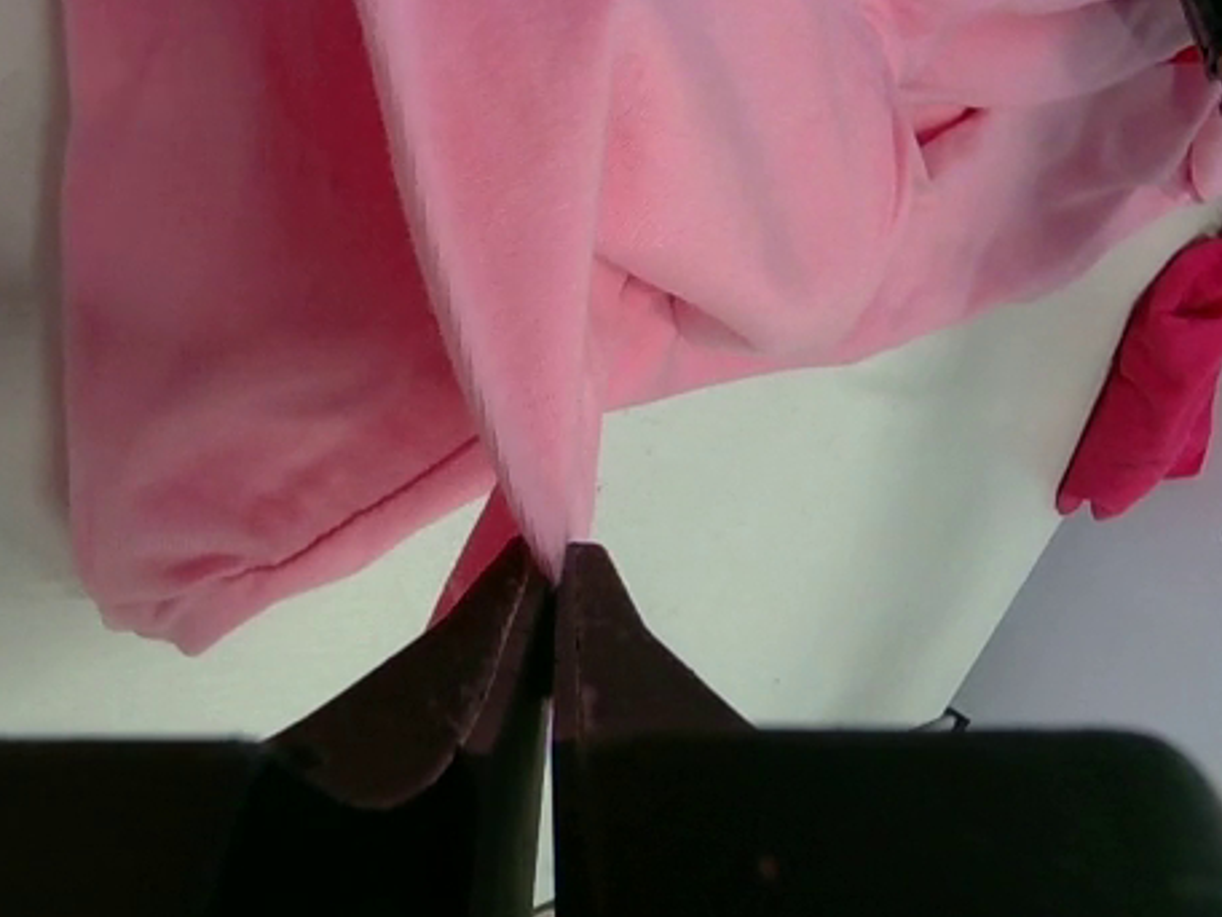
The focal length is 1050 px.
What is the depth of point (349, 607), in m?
0.241
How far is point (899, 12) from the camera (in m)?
0.236
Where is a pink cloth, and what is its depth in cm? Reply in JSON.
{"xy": [1148, 435], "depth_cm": 63.5}
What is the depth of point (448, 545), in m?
0.256
